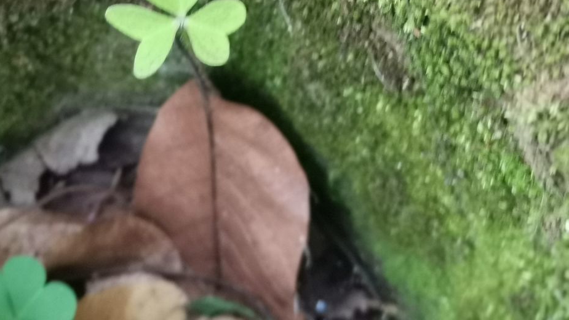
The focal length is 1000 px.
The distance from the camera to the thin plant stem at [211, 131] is 0.190 m.
